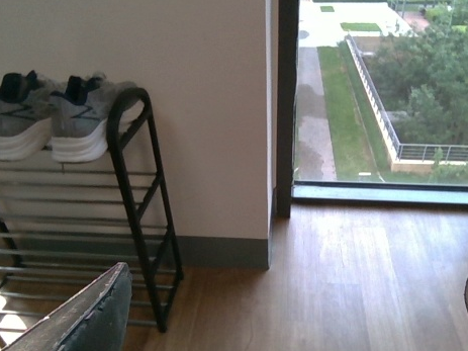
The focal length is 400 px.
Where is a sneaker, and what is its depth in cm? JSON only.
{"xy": [82, 107], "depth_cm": 64.7}
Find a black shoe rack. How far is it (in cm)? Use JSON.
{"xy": [17, 258], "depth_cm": 110.3}
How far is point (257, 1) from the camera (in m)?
0.732
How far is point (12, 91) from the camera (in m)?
0.684
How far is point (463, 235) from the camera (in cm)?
127.6
